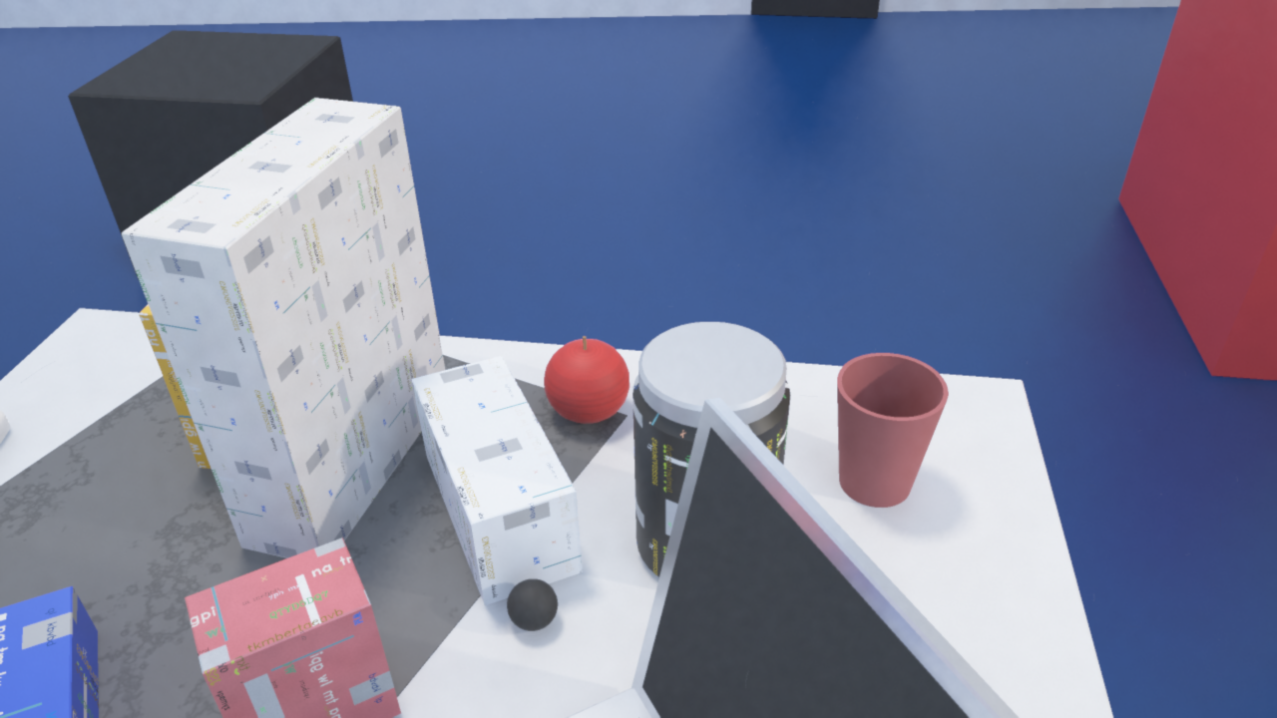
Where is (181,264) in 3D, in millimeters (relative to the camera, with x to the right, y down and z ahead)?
(-223, -46, 472)

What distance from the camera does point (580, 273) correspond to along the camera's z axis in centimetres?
199.9

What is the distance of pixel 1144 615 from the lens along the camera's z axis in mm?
1285

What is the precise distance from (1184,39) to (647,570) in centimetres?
187.1

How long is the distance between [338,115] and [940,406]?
1.318ft

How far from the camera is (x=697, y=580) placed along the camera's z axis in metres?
0.437

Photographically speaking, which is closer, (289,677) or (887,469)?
(289,677)

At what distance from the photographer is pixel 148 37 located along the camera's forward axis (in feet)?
10.662

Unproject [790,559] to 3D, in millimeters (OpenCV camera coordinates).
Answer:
(59, 78, 374)

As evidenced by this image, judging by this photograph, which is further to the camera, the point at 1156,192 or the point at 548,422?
the point at 1156,192

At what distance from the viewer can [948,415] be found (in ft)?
2.292

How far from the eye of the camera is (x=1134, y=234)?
2.091 meters

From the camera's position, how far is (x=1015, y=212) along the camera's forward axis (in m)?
2.178

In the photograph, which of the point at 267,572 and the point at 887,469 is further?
the point at 887,469

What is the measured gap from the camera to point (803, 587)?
0.369 metres

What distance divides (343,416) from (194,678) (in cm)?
16.4

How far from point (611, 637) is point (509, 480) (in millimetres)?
106
